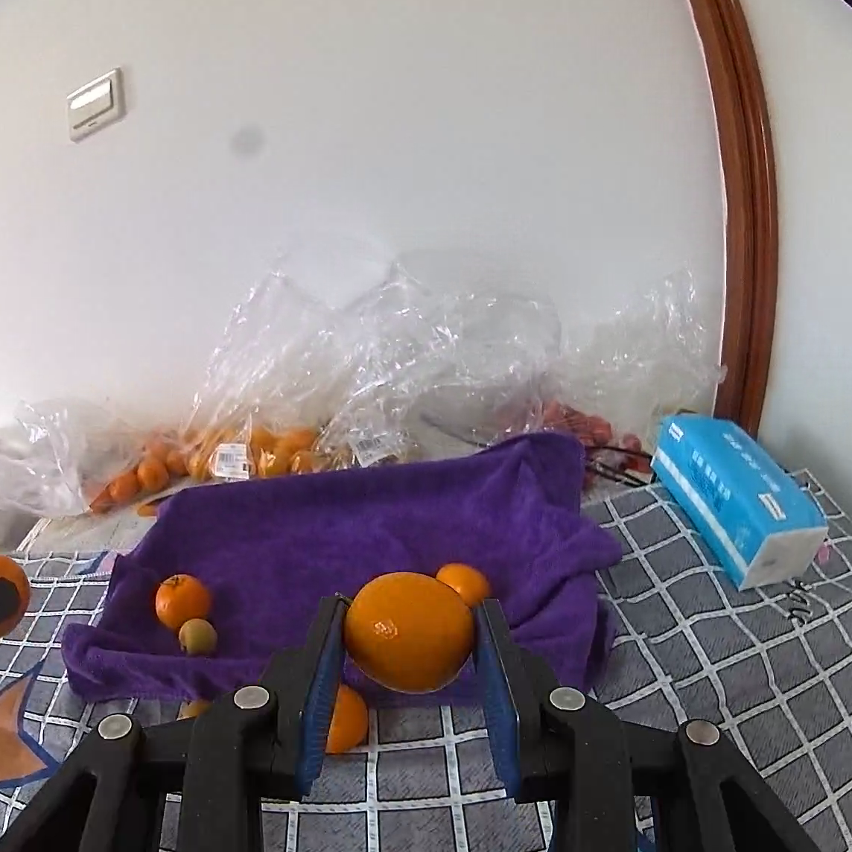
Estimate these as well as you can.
**What's the actual width across the smoother orange at (409, 633)? Tell me briefly.**
Width-wise, the smoother orange at (409, 633) comes in at 31 millimetres.

**Please determine how far apart the small yellowish fruit at (198, 637) and the smoother orange at (409, 633) are. Use a full sentence.**
The small yellowish fruit at (198, 637) and the smoother orange at (409, 633) sit about 227 millimetres from each other.

**So how far away from us is the blue tissue pack at (736, 495) in this picture? Use a full sentence.**
The image puts the blue tissue pack at (736, 495) at a depth of 262 millimetres.

**From the camera's point of view, is the smoother orange at (409, 633) or the mandarin at (183, 601) farther away? Use a full sentence.**
From the camera's viewpoint, the farther of the mandarin at (183, 601) and the smoother orange at (409, 633) is the mandarin.

